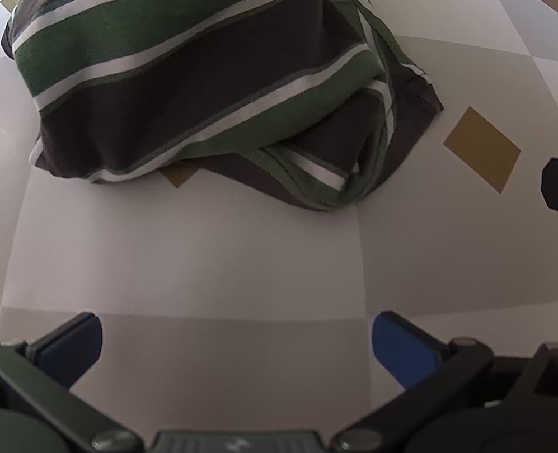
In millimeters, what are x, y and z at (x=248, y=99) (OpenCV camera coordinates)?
(-12, -51, 162)

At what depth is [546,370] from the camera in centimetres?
8.1

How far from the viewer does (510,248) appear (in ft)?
0.643

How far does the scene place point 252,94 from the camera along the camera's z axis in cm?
16.2

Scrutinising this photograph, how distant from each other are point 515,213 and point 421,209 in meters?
0.060

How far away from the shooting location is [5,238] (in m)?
0.180

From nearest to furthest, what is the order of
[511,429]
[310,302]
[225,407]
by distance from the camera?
[511,429]
[225,407]
[310,302]

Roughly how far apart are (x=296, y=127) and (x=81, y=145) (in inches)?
3.59

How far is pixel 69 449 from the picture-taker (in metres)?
0.059

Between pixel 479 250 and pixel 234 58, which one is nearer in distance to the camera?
pixel 234 58

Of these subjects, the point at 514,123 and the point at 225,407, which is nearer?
the point at 225,407

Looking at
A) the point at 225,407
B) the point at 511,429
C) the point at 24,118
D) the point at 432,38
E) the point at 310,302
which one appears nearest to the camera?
the point at 511,429

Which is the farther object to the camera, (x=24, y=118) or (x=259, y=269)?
(x=24, y=118)

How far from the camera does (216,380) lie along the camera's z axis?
0.527 ft

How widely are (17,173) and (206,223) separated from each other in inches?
4.53

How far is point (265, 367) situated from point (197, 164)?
10.0 centimetres

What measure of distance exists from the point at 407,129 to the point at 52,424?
0.687ft

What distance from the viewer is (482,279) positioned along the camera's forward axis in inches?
7.40

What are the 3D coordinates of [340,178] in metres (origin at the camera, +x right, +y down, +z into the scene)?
(0.026, -0.020, 0.173)

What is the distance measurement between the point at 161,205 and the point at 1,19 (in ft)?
0.840

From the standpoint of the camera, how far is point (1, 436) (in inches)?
2.04

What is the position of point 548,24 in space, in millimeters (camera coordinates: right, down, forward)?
(250, -178, 287)

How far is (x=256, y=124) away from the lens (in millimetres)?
169
